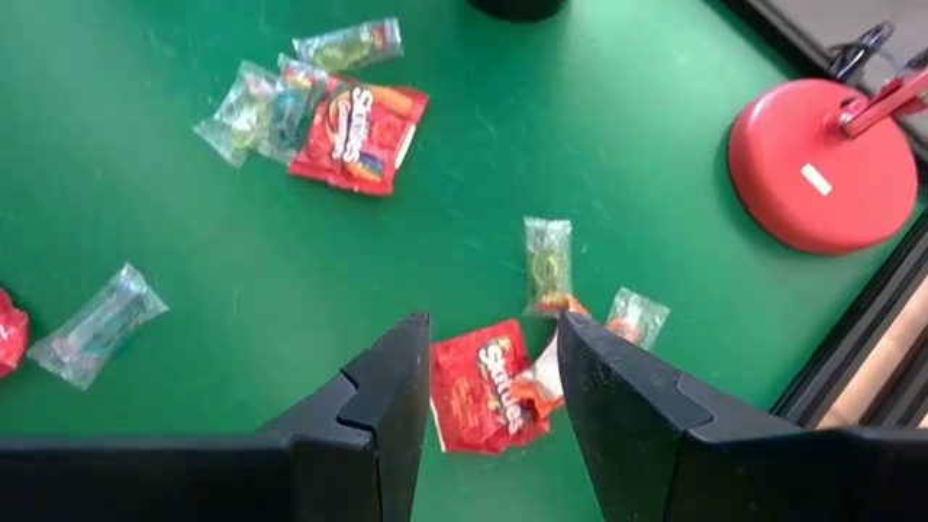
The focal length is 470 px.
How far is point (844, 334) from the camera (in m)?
0.35
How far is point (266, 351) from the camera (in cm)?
31.0
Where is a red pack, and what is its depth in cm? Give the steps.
Pixel: (487, 422)
Endpoints: (465, 336), (499, 453)
Size in the image = √((499 − 465)² + (453 − 336)²) = 122 px
Actual size ≈ 7.8 cm
Distance from the camera = focal length × actual size ÷ size in the image = 470 × 7.8 ÷ 122 = 30.0 cm
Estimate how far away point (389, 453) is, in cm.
6.6
